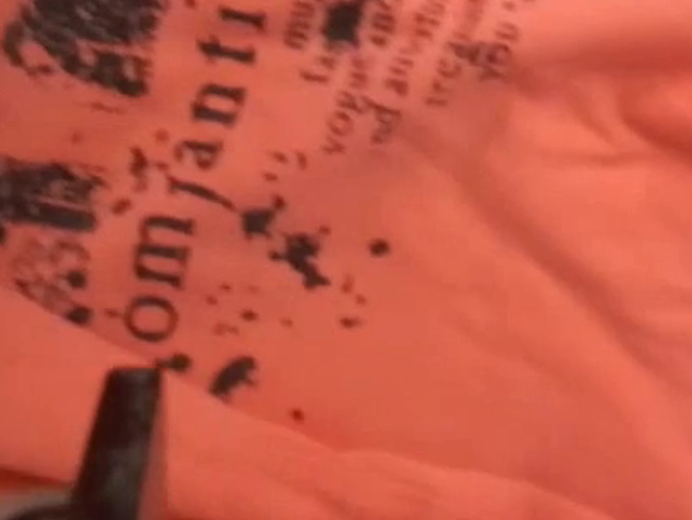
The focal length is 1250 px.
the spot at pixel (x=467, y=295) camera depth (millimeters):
258
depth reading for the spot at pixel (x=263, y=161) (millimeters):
255
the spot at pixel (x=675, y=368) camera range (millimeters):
257
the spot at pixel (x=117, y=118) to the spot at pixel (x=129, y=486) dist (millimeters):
144
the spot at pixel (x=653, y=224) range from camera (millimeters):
255
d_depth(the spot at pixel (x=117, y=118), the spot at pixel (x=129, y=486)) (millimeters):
131
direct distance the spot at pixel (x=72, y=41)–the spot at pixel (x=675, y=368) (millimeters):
140
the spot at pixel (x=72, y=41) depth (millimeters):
255
